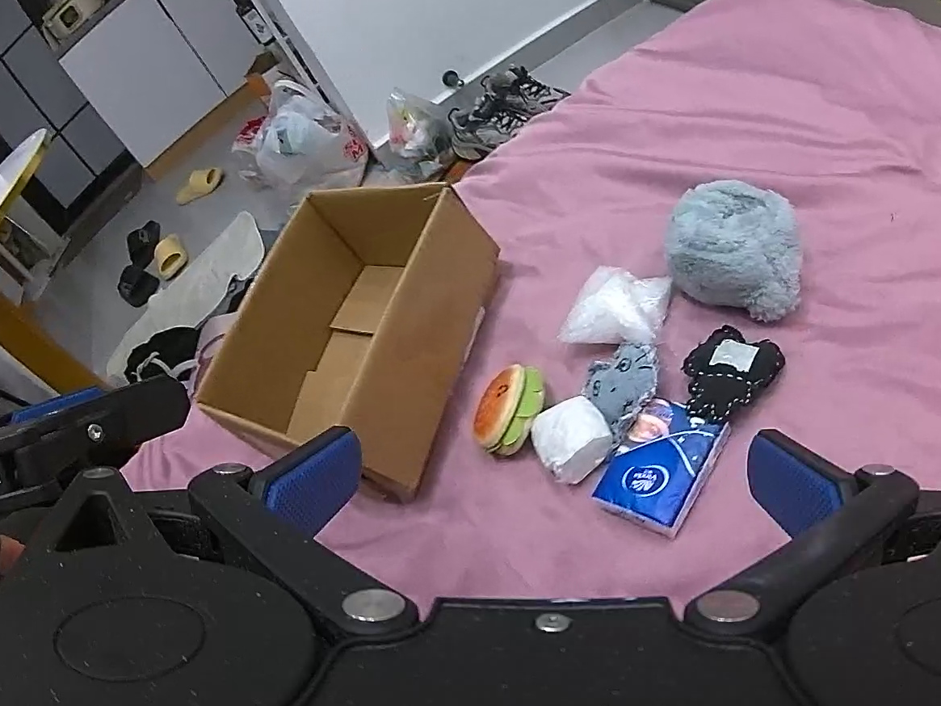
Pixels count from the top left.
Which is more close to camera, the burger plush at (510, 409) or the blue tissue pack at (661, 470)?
The blue tissue pack.

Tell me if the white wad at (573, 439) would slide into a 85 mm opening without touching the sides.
yep

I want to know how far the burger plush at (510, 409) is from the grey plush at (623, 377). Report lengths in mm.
The distance is about 69 mm.

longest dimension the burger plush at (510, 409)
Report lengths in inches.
Best guess, 2.4 in.

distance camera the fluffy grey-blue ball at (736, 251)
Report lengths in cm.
Maybe 33.2 cm.

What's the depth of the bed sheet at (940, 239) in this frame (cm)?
Roughly 33.6 cm.

